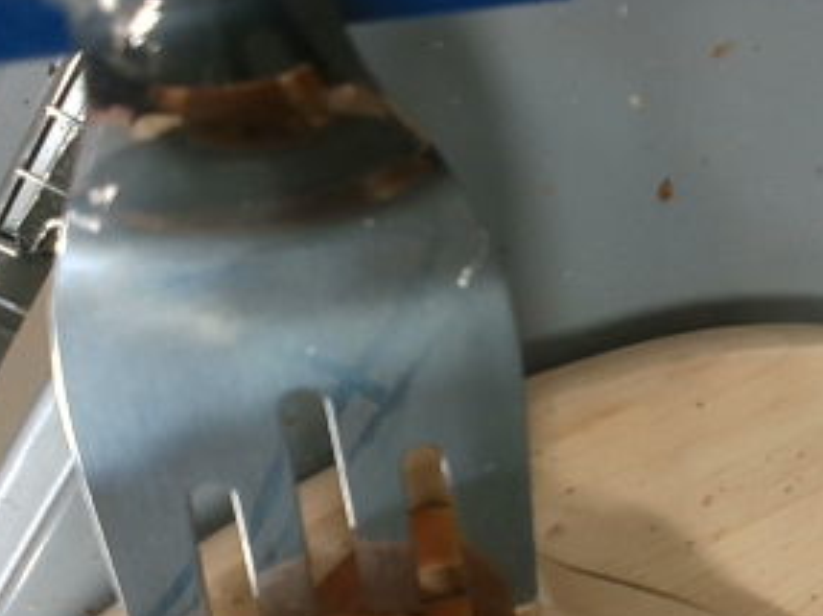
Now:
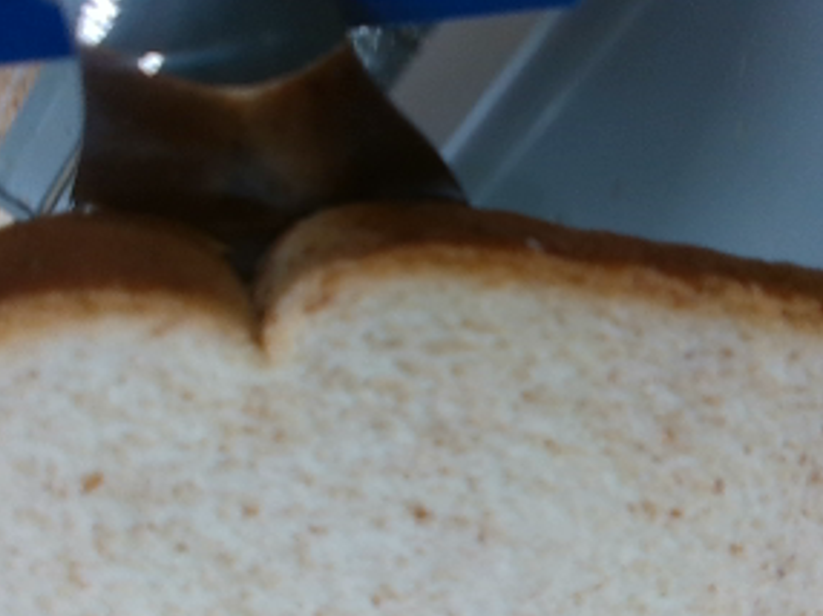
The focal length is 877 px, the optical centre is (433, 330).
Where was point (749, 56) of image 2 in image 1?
out of view
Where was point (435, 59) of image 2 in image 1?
out of view
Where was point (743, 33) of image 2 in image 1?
out of view
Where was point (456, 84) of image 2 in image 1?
out of view
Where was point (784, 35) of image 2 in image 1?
out of view
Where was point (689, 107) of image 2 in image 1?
out of view
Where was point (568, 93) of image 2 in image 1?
out of view
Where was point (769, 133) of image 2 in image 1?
out of view
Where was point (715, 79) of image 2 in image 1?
out of view
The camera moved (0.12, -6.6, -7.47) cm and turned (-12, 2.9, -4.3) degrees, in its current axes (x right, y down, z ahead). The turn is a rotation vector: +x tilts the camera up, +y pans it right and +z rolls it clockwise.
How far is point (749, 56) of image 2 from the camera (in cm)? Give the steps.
In image 1: out of view, so can't triangulate
Depth by eye ≈ 15.3 cm
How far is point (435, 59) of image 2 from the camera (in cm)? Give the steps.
In image 1: out of view, so can't triangulate
Depth by eye ≈ 15.0 cm
